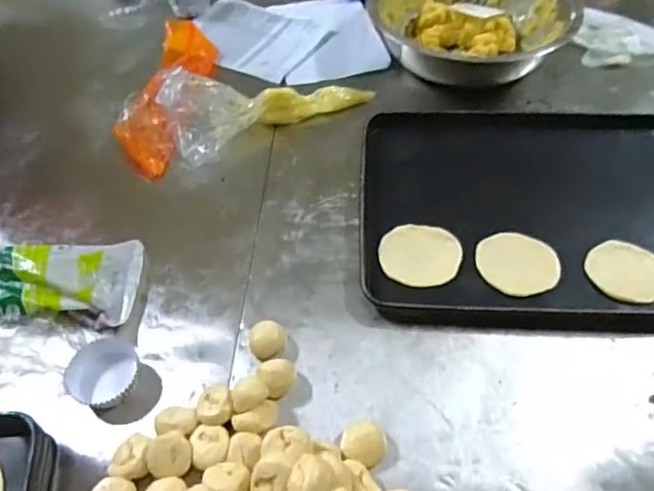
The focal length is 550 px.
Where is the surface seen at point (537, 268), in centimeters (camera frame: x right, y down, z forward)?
(29.3, 3.3, 76.4)

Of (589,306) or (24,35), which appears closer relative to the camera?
(589,306)

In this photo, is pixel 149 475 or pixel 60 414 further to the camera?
pixel 60 414

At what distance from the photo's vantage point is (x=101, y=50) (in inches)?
45.81

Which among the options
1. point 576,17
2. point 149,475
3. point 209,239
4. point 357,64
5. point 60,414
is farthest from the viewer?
point 357,64

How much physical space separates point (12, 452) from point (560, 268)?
71.3cm

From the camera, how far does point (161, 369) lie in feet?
2.270

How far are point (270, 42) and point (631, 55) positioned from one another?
69.2 centimetres

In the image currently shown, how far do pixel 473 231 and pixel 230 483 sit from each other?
19.99 inches

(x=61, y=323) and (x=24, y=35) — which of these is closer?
(x=61, y=323)

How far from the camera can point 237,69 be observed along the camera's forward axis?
1078mm

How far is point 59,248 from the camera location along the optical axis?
0.769 metres

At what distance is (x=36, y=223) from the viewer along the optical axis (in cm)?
85.7

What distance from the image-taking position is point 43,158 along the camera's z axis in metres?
0.950

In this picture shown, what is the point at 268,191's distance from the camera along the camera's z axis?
2.878ft

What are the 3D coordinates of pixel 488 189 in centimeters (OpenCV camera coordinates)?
(26.4, -9.2, 89.7)

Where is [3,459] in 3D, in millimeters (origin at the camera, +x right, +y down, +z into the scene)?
(-346, 229, 588)

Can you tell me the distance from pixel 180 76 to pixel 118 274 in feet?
1.192

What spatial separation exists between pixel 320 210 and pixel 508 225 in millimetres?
292

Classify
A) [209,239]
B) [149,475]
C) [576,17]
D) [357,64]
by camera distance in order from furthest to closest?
[357,64] → [576,17] → [209,239] → [149,475]

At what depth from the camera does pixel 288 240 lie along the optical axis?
81.4 centimetres

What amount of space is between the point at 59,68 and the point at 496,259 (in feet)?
2.879

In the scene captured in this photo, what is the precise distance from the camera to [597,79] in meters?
1.010
